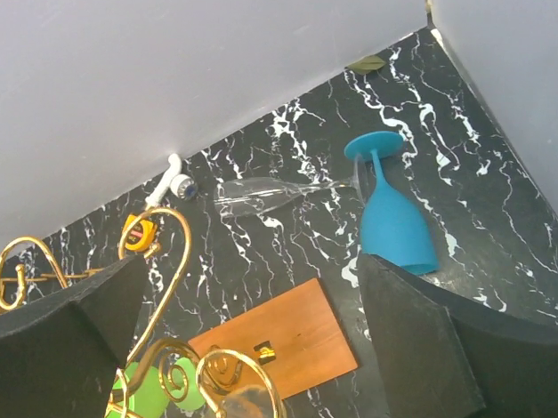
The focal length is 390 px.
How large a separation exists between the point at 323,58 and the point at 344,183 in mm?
189

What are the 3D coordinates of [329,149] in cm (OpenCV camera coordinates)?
(7.4, -8.7, 57.4)

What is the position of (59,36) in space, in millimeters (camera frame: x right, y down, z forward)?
(-241, -190, 407)

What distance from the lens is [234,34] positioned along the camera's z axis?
484 millimetres

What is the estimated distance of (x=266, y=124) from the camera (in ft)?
2.051

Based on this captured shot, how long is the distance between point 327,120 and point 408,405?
51.9 centimetres

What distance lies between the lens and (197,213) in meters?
0.627

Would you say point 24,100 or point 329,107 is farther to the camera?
point 329,107

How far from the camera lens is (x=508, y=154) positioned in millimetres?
487

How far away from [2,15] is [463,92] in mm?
547

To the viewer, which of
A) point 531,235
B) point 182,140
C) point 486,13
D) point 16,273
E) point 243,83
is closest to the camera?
point 486,13

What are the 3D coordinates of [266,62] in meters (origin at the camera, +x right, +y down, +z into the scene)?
(-0.018, -0.206, 0.543)

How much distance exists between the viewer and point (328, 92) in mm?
600

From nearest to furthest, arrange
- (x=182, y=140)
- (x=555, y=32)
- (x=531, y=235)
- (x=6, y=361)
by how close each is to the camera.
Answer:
(x=6, y=361), (x=555, y=32), (x=531, y=235), (x=182, y=140)

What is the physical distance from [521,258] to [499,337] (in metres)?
0.452

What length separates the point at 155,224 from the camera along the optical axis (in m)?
0.643

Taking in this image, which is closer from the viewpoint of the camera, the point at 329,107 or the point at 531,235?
the point at 531,235

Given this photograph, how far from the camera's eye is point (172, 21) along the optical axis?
0.439 m

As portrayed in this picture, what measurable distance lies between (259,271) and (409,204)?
0.757ft

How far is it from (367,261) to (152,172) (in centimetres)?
60.3

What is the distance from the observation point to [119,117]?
54.0 cm

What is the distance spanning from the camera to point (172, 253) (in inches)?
24.53

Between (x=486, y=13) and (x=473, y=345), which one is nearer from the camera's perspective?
(x=473, y=345)
